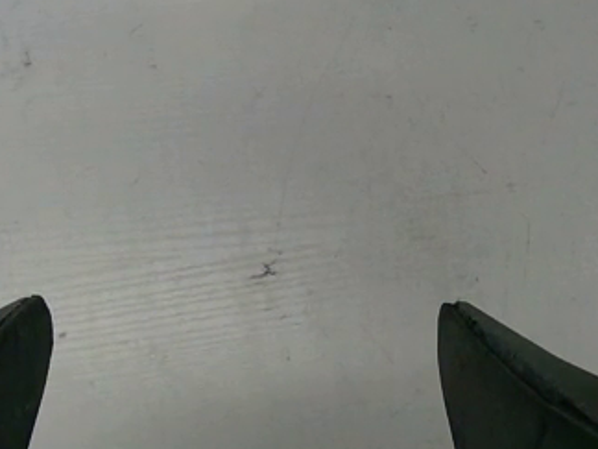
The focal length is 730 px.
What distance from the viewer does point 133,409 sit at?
35.4 cm

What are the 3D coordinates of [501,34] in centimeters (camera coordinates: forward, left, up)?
(40.5, -11.1, 10.5)

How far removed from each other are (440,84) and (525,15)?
6.5cm

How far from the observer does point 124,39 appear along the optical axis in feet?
1.267

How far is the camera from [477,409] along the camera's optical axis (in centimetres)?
12.4

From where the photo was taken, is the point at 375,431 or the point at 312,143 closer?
the point at 375,431

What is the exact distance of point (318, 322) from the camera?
0.369 meters

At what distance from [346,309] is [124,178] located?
0.434 feet

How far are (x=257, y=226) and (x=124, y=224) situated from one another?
6.8cm

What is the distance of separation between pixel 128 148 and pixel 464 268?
18.5 centimetres

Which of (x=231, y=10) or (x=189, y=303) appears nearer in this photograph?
(x=189, y=303)

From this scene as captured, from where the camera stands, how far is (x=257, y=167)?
0.380 metres

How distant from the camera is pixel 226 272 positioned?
0.369 m

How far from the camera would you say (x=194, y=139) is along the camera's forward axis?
1.247ft

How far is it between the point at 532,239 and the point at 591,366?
71 mm

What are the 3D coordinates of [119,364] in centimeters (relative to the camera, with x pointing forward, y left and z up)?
(35.7, 9.0, -7.0)

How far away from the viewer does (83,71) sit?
1.251 feet

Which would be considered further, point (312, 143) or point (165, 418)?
point (312, 143)

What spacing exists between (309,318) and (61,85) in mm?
178

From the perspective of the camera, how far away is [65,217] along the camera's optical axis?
0.367m

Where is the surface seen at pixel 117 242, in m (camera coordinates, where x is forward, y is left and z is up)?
(0.367, 0.093, -0.009)
